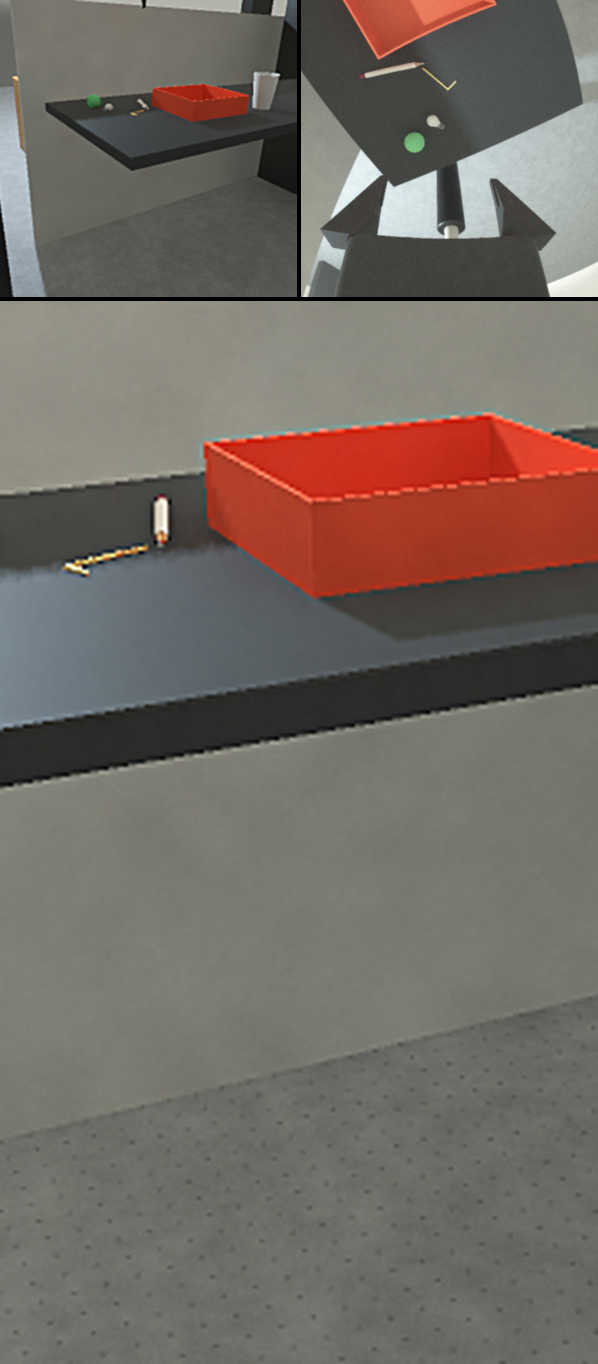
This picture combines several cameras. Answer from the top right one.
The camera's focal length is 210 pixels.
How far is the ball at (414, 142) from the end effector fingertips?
Close to 28.3 centimeters.
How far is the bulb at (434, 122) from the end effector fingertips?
Close to 28.1 centimeters.
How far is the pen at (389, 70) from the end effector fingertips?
Close to 29.1 centimeters.
